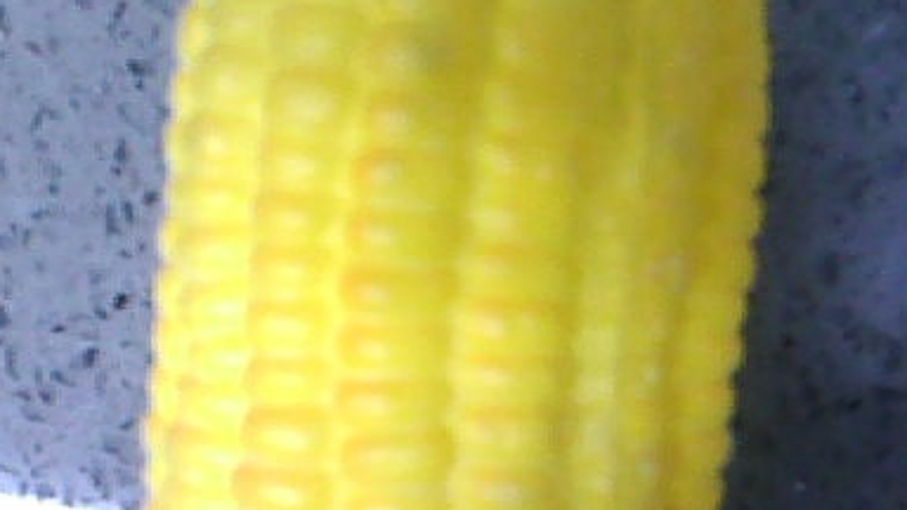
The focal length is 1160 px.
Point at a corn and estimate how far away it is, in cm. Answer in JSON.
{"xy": [468, 90], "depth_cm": 8.3}
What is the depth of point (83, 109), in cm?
13.0
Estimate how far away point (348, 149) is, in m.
0.083
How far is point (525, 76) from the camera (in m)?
0.083
